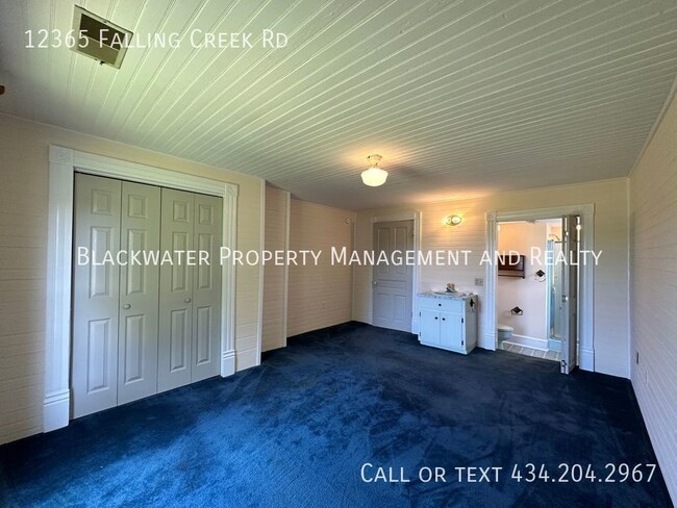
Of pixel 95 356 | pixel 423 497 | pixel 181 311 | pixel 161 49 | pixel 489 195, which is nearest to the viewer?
pixel 161 49

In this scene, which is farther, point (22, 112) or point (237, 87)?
point (22, 112)

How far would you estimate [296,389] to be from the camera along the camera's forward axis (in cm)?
307

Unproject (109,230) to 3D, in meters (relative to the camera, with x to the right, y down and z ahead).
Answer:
(-2.09, -0.21, 2.61)

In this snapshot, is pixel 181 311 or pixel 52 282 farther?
pixel 181 311

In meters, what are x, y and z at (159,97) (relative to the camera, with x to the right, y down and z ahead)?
(-1.18, -1.04, 1.90)

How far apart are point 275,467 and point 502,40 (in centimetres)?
279

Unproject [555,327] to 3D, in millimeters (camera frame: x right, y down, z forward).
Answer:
(3847, 1301, 5066)

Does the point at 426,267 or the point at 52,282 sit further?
the point at 426,267

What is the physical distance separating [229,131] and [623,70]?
2569mm

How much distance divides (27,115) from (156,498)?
2.83 meters

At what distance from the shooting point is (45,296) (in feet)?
7.48

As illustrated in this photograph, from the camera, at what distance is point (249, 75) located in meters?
1.64

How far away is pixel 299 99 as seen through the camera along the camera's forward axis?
1872 mm

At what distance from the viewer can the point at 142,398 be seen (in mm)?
2799

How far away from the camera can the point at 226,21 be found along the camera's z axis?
127 centimetres

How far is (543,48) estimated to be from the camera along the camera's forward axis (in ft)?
4.47

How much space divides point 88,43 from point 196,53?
0.50 metres

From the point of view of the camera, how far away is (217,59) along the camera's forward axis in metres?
1.51

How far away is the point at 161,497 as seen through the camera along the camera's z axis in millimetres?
1695

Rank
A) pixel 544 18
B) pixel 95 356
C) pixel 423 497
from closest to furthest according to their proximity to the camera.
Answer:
pixel 544 18, pixel 423 497, pixel 95 356

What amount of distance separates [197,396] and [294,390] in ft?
3.18

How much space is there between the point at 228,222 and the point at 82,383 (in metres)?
1.98
